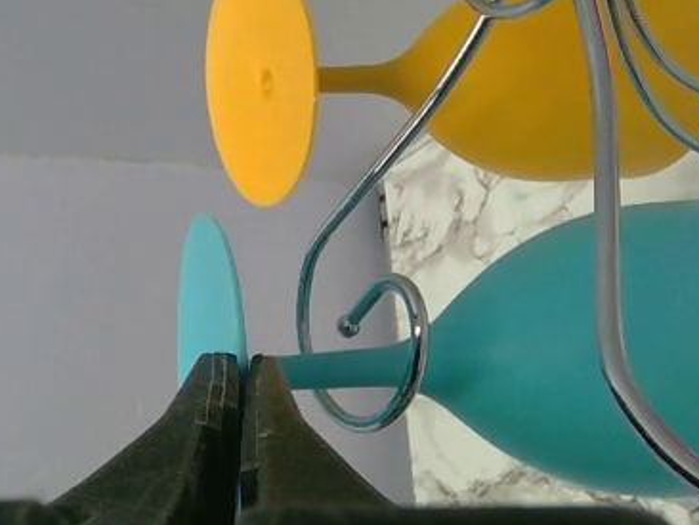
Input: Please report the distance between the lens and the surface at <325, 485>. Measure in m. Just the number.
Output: 0.082
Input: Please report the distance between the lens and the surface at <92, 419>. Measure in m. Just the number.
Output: 0.661
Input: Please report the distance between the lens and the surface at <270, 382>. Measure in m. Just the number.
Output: 0.123
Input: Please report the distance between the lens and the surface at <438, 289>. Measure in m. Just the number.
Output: 0.724
